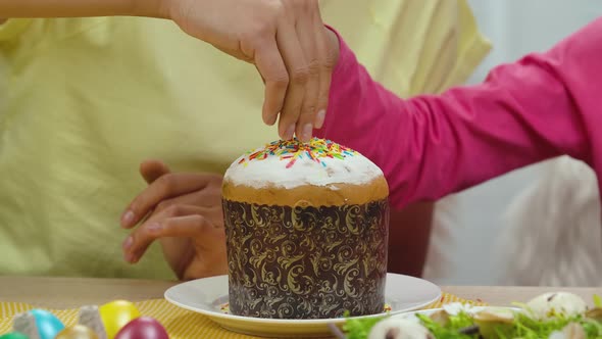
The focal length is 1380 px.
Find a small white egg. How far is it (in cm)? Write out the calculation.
Position in the image: (556, 305)
Opposite edges: (528, 306), (585, 303)
Apparent size = √((585 - 528)² + (306 - 303)²) = 57 px
Physical size ≈ 3.6 cm
Distance from the camera = focal length × physical size / apparent size = 1380 × 3.6 / 57 = 87.2 cm
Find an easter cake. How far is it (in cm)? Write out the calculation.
Position in the image: (306, 231)
Opposite edges: (296, 141), (314, 317)
Apparent size = √((314 - 296)² + (317 - 141)²) = 177 px
Physical size ≈ 12.6 cm
Distance from the camera = focal length × physical size / apparent size = 1380 × 12.6 / 177 = 98.2 cm
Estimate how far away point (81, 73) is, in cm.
136.5
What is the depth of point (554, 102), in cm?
138.7
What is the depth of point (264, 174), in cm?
99.3
